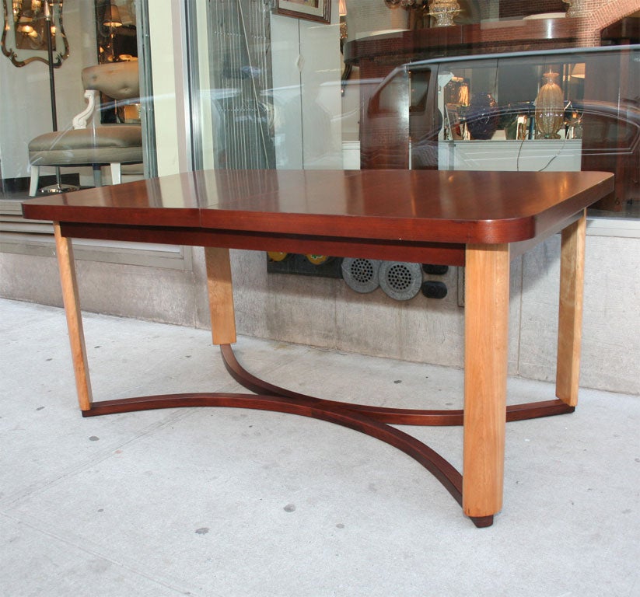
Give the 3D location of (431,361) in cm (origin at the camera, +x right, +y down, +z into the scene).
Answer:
(41, 23, 271)

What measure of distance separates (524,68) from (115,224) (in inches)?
54.1

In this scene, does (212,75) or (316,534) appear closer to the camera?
(316,534)

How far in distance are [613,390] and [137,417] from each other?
152 centimetres

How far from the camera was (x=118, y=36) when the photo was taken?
3389 mm

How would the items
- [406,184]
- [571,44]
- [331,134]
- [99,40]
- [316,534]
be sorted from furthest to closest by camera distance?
[99,40]
[331,134]
[571,44]
[406,184]
[316,534]

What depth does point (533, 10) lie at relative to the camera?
233cm

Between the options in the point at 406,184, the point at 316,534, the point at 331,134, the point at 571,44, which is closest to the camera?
the point at 316,534

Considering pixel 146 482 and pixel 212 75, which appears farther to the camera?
pixel 212 75

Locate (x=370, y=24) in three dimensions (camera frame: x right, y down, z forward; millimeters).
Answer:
(177, -957, 2592)

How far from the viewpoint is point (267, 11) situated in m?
2.92

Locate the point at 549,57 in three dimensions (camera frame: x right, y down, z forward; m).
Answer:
(0.73, -0.76, 2.35)

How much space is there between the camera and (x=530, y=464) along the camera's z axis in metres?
1.91

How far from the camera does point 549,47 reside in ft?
7.66

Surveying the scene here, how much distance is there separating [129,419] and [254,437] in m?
0.44

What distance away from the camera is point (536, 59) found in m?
2.36

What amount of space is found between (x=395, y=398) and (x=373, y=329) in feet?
1.54

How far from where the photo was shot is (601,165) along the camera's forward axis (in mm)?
2357

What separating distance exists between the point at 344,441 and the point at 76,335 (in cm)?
86

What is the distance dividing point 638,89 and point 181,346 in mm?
1907

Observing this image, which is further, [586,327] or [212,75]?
[212,75]

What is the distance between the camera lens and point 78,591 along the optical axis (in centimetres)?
144

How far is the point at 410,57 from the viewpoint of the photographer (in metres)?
2.55
